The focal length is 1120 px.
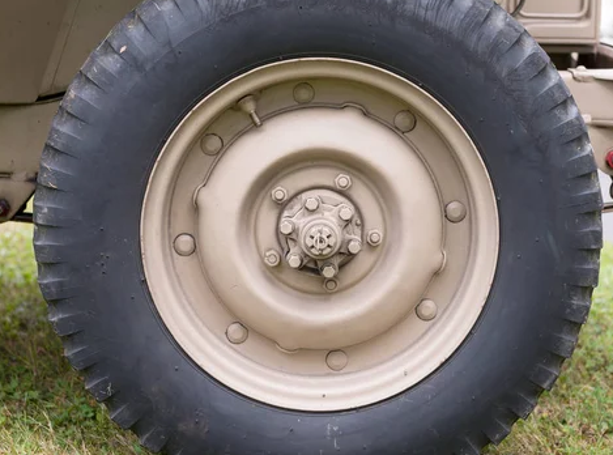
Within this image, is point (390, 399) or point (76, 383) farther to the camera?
point (76, 383)

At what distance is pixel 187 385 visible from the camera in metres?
2.69

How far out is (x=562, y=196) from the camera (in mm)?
2635

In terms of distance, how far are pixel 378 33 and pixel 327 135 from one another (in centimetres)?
28

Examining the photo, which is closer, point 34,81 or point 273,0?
point 273,0

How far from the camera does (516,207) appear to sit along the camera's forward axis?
2652mm

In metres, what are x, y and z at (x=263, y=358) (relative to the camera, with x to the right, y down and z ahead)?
(-0.11, 0.33, 2.77)

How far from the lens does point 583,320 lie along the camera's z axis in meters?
2.66

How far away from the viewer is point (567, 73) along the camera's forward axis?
3.35 metres

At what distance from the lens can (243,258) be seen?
2734mm

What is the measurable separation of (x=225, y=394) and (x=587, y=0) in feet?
8.42

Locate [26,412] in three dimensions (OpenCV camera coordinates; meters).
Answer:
(-0.82, 0.54, 3.29)

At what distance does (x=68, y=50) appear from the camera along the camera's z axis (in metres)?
3.40

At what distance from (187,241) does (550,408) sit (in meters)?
1.40

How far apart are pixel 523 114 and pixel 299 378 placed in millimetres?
840

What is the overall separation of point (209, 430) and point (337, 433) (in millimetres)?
308

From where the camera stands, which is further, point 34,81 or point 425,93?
point 34,81

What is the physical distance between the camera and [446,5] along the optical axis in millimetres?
2634

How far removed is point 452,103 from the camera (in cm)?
266

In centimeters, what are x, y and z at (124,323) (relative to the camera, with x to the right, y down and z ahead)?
(-43, 23, 268)

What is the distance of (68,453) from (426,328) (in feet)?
3.24
